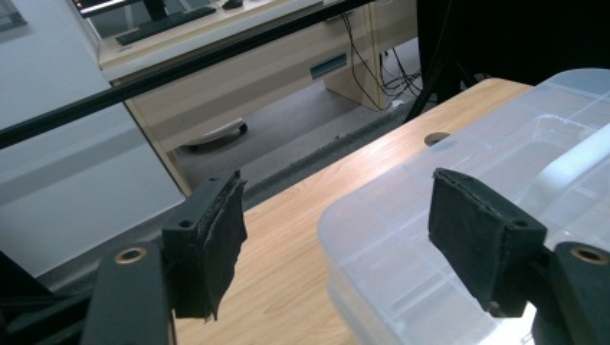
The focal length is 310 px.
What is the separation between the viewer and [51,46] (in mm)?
1009

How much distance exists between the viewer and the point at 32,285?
1050mm

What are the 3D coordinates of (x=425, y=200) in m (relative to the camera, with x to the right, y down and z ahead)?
(0.084, 0.020, 0.219)

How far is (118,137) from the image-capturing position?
1.223 metres

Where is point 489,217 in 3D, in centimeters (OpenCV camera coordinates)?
(4.4, 1.1, 7.5)

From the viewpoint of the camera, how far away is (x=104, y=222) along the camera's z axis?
4.435 ft

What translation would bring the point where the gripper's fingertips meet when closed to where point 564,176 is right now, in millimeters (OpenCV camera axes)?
(113, -6, 33)

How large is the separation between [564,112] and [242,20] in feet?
4.035

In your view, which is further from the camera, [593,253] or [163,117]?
[163,117]

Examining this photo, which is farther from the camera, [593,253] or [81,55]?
[81,55]

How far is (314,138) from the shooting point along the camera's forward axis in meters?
1.778

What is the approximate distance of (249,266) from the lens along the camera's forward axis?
0.430 meters

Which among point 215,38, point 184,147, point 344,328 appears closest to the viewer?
point 344,328

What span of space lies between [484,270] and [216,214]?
69 mm

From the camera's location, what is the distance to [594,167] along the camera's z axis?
0.498 ft

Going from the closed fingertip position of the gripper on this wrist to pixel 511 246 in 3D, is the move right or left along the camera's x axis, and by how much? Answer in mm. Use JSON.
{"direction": "right", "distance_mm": 36}

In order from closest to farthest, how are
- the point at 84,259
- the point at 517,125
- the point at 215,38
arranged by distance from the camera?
1. the point at 517,125
2. the point at 215,38
3. the point at 84,259

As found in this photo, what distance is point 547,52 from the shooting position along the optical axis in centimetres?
104.0

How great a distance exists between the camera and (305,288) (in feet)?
1.262

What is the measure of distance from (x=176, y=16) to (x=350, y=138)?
1.052m

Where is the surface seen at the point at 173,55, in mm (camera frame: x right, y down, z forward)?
(-505, -445, 1184)

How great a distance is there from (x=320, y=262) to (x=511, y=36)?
1.185 m

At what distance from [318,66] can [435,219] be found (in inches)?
60.84

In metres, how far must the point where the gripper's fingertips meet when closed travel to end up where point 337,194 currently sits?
0.390

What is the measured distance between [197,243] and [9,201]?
151.9 cm

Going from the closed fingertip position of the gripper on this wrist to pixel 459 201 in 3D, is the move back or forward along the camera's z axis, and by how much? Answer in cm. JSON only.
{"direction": "back", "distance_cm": 2.6}

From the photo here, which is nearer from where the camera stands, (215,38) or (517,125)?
(517,125)
